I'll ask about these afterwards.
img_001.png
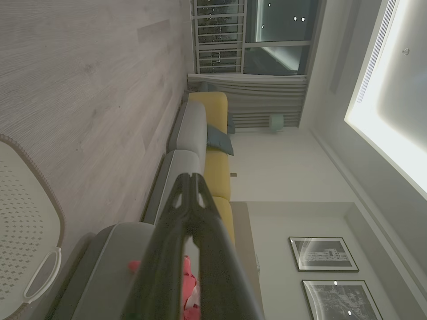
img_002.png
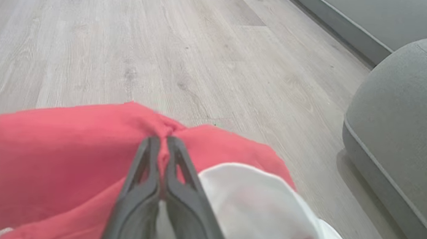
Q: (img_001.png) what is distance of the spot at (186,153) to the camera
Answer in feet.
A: 6.6ft
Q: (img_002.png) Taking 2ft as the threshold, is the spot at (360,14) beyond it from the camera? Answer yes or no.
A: yes
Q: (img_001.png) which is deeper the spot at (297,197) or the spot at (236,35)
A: the spot at (236,35)
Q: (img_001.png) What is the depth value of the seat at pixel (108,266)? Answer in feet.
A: 2.2ft
